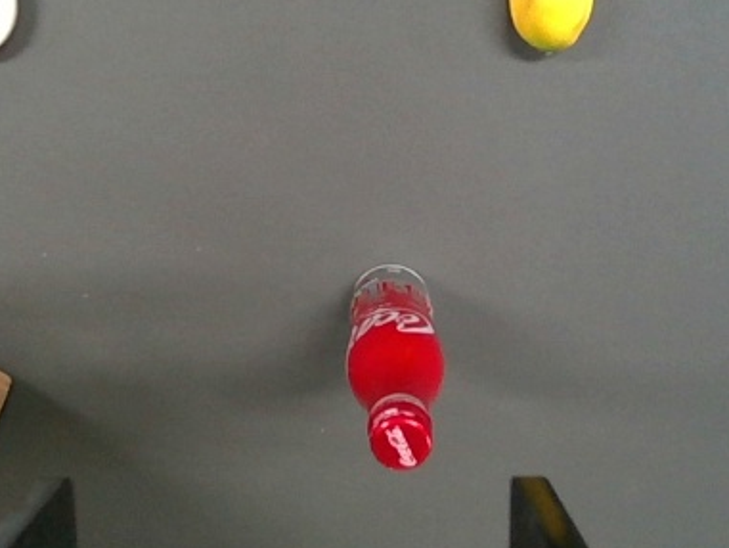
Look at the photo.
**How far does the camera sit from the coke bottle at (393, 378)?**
about 14.1in

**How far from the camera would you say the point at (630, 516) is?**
about 21.6in

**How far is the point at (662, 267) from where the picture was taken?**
about 19.5in

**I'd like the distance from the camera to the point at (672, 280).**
about 19.6in

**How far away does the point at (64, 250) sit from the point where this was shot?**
about 19.2in

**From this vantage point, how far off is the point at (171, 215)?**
about 18.9in

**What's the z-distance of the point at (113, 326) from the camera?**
about 19.8in

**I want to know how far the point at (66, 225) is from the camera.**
about 19.0in

